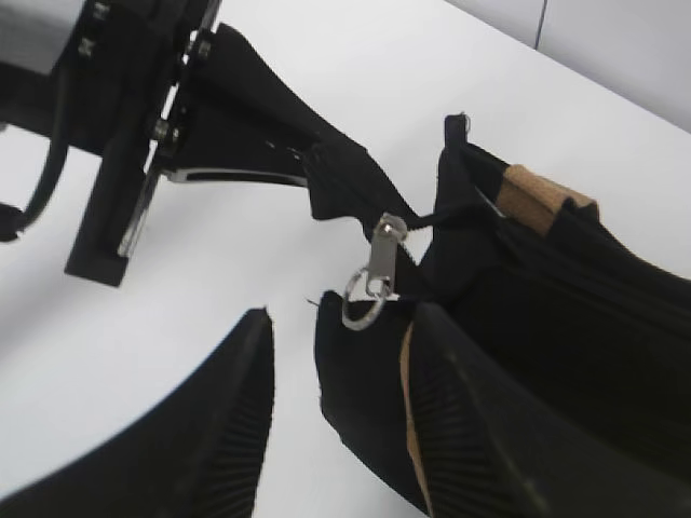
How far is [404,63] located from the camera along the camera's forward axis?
498 millimetres

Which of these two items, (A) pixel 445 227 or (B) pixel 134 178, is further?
(A) pixel 445 227

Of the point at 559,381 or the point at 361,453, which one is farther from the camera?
the point at 361,453

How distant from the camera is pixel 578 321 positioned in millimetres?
184

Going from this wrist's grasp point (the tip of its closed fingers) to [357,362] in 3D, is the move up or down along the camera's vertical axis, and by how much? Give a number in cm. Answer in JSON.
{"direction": "down", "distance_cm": 2.5}

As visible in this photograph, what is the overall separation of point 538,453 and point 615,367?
0.423 feet

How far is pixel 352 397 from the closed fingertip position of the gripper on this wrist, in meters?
0.123

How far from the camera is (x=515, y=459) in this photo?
0.216 feet

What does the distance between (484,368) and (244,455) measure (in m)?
0.043

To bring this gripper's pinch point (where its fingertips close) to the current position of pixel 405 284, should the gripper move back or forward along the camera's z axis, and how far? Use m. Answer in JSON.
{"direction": "forward", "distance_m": 0.062}

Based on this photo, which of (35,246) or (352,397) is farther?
(35,246)

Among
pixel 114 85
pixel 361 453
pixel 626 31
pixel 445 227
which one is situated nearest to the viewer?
pixel 114 85

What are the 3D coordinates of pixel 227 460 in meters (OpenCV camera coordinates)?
(-0.017, 0.031, 0.075)

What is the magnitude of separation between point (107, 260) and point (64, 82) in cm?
6.1

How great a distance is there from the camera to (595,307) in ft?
0.603

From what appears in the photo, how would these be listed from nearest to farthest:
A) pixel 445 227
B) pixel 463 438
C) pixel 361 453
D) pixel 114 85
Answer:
1. pixel 463 438
2. pixel 114 85
3. pixel 445 227
4. pixel 361 453

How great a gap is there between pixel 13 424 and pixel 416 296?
1.185ft

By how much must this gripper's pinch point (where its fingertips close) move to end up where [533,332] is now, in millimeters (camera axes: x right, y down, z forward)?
(67, 8, 66)

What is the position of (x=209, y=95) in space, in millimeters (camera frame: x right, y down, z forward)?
(-49, -51, 188)

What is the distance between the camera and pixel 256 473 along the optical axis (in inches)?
4.06

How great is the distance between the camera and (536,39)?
0.493 m

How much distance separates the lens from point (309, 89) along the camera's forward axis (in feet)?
1.650

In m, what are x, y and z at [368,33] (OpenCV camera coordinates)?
(0.021, -0.202, 0.524)

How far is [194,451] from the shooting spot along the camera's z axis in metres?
0.067

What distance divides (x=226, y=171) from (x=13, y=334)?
34.2cm

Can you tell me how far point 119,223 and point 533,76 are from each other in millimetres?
396

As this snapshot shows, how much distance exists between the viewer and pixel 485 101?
1.520ft
